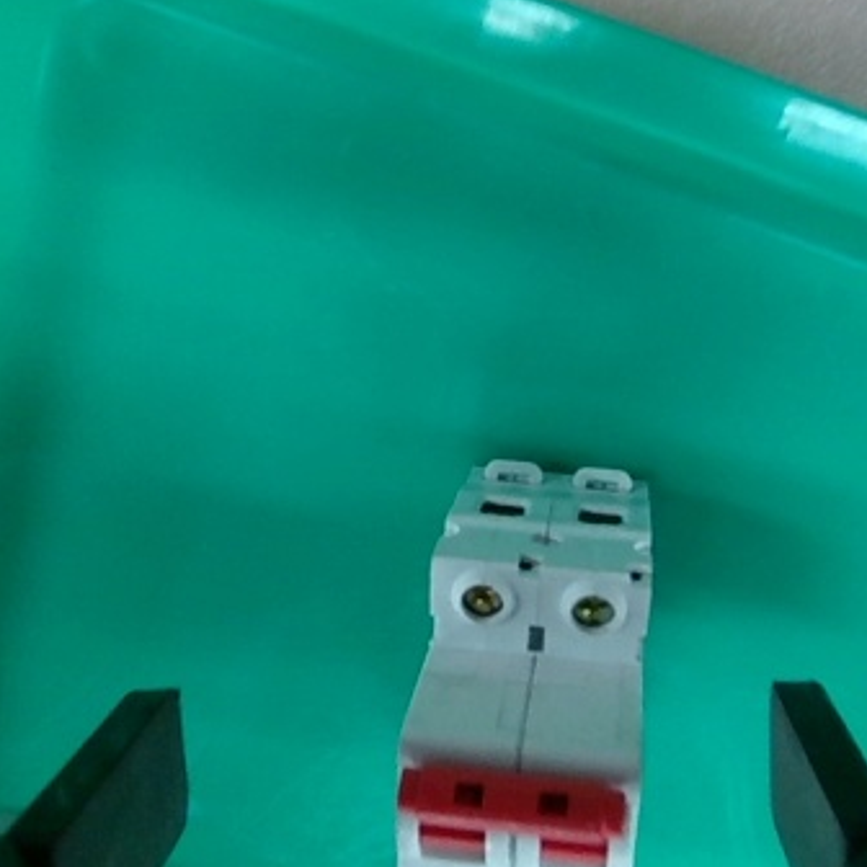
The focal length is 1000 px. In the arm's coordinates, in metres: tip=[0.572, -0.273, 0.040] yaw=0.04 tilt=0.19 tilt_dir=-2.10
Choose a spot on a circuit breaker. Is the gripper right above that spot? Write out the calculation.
Circuit breaker: pixel (525, 749)
Going straight down, the gripper lands at: (477, 703)
Offset right in the image ≈ 0.010 m
Offset up in the image ≈ 0.009 m, ignoring height (the point only appears below the landing spot because of the viewpoint)
Image right, in the arm's axes = (cos(yaw), sin(yaw)) = (cos(0.04), sin(0.04)) = (0.999, 0.040)
Image up, in the arm's axes = (-sin(yaw), cos(yaw)) = (-0.040, 0.999)
Move = offset right × image right + offset up × image up = 0.010 × (0.999, 0.040) + 0.009 × (-0.040, 0.999) = (0.010, 0.009) m
New position = tip + move = (0.572, -0.273) + (0.010, 0.009) = (0.582, -0.264) m
Distance to move = √(0.010² + 0.009²) = 0.013 m
Lined up (within 0.02 m)? 0.013 < 0.02, so yes
